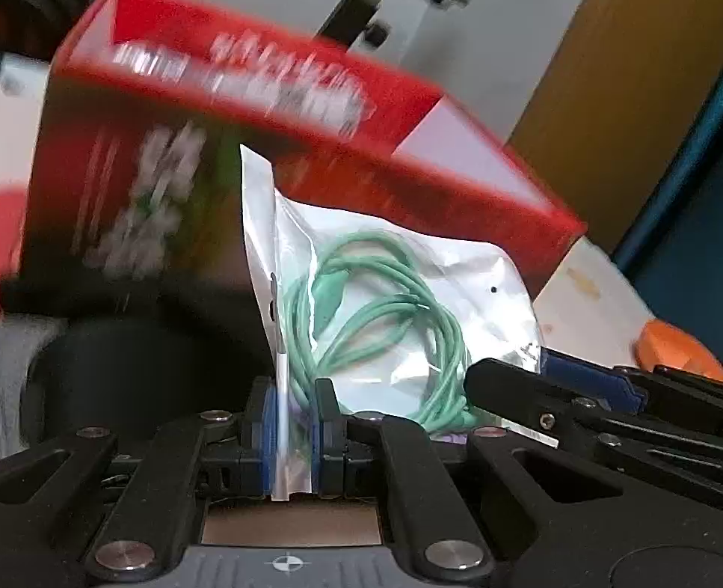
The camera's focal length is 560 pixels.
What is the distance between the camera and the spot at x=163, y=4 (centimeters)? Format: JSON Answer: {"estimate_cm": 35.9}
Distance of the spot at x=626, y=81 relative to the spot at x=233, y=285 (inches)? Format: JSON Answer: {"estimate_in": 29.9}
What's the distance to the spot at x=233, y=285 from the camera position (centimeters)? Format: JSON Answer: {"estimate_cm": 27.2}
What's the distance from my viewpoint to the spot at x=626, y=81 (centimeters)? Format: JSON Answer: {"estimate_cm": 75.9}
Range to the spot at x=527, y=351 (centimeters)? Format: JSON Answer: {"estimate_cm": 20.7}
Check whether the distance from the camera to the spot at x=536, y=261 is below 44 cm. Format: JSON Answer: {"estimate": true}
